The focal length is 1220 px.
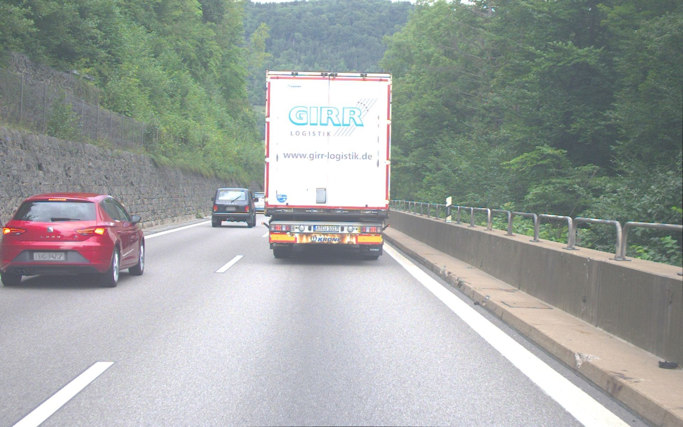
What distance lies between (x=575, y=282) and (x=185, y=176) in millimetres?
44075

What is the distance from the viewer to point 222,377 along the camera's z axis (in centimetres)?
1001

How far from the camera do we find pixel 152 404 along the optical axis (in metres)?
8.62

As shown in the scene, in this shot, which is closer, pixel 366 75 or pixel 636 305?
pixel 636 305

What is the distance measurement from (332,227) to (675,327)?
1456 cm

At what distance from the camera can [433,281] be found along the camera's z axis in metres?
21.1

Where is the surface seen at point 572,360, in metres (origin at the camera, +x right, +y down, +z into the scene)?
(2.09, 1.34, 10.91)

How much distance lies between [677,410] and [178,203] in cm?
4507

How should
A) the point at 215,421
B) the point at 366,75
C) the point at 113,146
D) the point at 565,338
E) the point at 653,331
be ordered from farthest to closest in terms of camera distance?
the point at 113,146 → the point at 366,75 → the point at 565,338 → the point at 653,331 → the point at 215,421

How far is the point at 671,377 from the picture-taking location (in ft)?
31.0

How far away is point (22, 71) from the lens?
1363 inches

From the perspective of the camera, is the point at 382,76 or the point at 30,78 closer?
the point at 382,76

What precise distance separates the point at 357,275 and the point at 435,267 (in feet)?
9.77

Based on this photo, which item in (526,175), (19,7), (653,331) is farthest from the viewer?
(526,175)

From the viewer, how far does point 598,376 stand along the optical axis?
9895 millimetres

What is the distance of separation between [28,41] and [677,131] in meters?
17.1

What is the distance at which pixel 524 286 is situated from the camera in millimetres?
18203

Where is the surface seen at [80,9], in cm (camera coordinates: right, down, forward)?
(-804, -617, 3792)

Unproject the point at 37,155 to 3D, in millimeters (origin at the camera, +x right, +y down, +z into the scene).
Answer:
(-7093, -1256, 28631)

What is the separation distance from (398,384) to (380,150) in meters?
14.6

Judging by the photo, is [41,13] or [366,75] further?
[41,13]

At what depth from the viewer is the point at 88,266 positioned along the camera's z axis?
17.1 m

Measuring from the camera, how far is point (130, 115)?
162 ft
